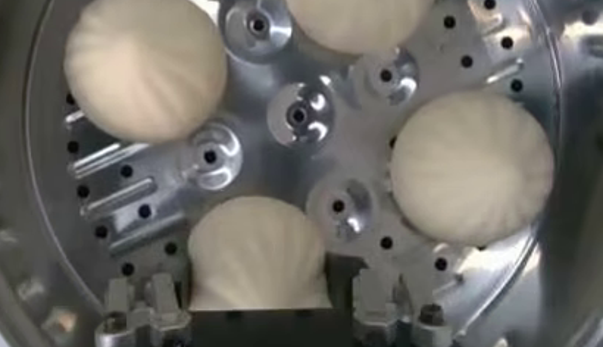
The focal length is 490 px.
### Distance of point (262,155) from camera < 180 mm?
No

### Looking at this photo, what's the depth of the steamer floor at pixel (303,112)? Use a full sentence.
The distance between the lens and the steamer floor at pixel (303,112) is 253 mm.

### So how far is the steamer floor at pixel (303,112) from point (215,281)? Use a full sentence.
Taking depth into account, the steamer floor at pixel (303,112) and point (215,281) are 96 mm apart.

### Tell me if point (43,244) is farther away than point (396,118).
No

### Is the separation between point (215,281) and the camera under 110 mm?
No

